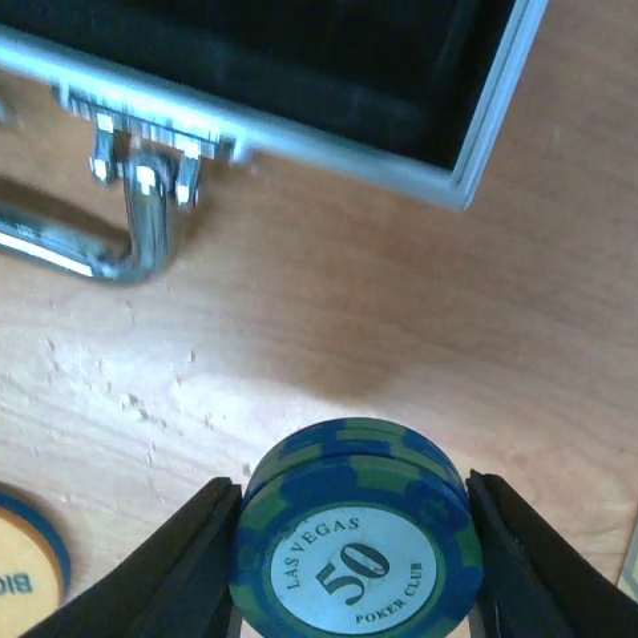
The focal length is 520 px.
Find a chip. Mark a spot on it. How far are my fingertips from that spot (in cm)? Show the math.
Where the fingertips would meet: pixel (353, 502), depth ≈ 9.5 cm
Chip: pixel (354, 544), depth ≈ 7.7 cm
Forward = object depth - fingertip depth = 7.7 - 9.5 = -1.8 cm
Right of the fingertips ≈ 0.0 cm
Down from the fingertips ≈ 0.0 cm
Total distance = sqrt(forward^2 + right^2 + down^2) = sqrt((-1.8)^2 + 0.0^2 + 0.0^2) = 1.8 cm
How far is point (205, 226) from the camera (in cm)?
12.0
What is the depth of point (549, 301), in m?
0.13
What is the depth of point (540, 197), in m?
0.12
